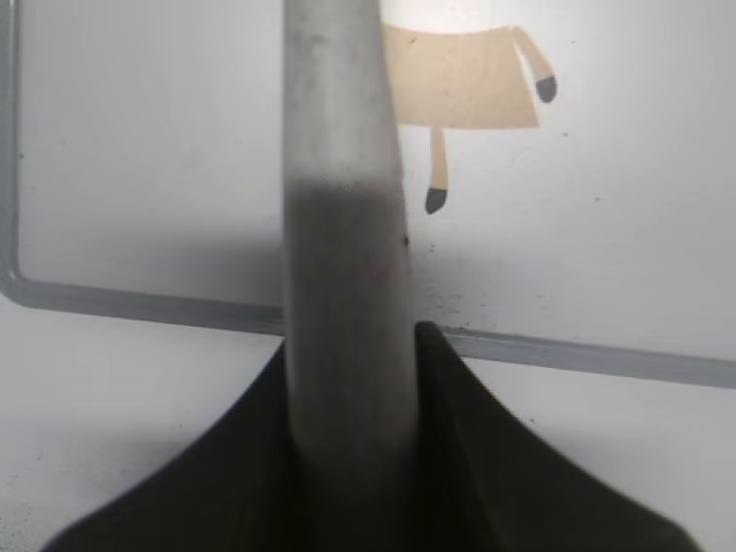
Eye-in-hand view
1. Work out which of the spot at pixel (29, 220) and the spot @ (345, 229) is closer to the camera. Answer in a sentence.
The spot @ (345, 229) is the nearer one.
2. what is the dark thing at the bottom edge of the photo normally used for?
gripping and picking things up
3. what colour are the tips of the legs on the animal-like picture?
dark grey
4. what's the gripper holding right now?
it seems to be holding a long, blurry grey object that runs up through the middle of the view.
